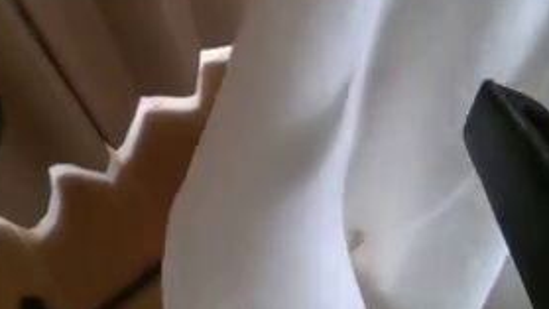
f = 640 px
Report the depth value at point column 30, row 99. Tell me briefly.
Maybe 3.3 ft.

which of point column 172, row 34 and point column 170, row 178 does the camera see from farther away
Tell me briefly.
Point column 170, row 178.

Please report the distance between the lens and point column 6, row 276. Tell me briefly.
About 4.1 ft from the camera.

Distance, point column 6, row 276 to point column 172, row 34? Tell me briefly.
They're about 2.0 ft apart.

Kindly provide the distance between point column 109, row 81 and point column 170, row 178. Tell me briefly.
Somewhere around 0.9 ft.

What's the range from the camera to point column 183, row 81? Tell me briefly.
Point column 183, row 81 sits about 4.2 ft away.

